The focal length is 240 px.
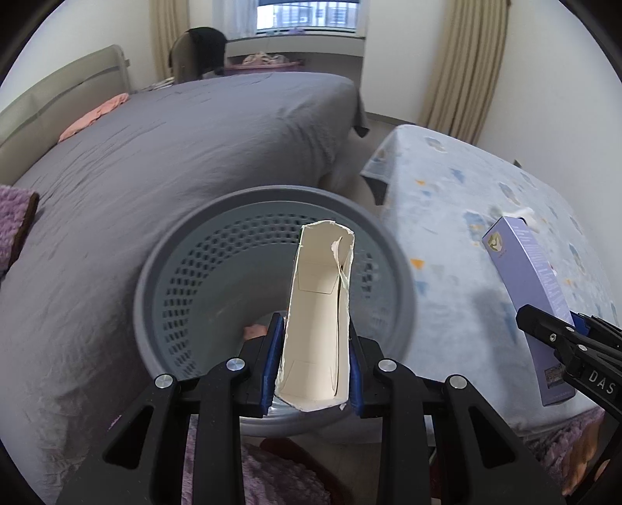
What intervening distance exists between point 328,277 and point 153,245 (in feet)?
0.757

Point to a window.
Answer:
(303, 17)

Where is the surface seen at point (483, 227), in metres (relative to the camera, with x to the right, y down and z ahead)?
(0.258, -0.049, 0.288)

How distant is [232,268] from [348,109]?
906 millimetres

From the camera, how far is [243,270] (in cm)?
34.7

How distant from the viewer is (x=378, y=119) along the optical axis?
1.761 meters

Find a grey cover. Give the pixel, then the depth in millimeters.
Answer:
[175, 155], 332 millimeters

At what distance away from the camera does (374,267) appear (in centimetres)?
25.4

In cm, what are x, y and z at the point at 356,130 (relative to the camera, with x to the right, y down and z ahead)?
(23.8, -68.8, 111.4)

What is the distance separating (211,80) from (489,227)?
1.439 metres

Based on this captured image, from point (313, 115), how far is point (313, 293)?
615mm

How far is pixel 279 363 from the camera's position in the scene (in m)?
0.086

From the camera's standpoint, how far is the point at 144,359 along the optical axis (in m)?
0.146

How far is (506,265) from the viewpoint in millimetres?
137

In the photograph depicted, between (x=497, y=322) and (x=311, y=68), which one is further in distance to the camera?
(x=311, y=68)

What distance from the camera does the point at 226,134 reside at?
383 millimetres

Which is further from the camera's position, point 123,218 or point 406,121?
point 406,121

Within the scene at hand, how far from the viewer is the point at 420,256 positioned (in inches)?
9.66
